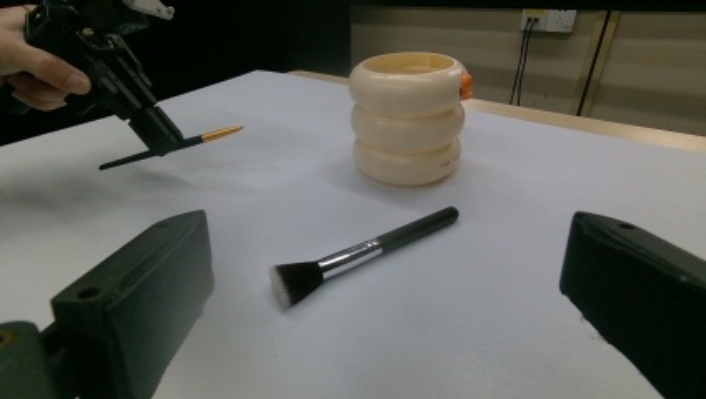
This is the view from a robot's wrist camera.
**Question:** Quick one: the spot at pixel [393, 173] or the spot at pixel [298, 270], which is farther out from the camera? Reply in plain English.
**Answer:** Of the spot at pixel [298, 270] and the spot at pixel [393, 173], the one with the larger depth is the spot at pixel [393, 173].

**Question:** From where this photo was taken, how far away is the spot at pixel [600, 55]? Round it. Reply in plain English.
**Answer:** The distance from the camera to the spot at pixel [600, 55] is 126 cm.

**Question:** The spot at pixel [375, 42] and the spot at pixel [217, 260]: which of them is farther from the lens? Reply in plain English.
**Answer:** Of the pair the spot at pixel [375, 42] and the spot at pixel [217, 260], the one farther out is the spot at pixel [375, 42].

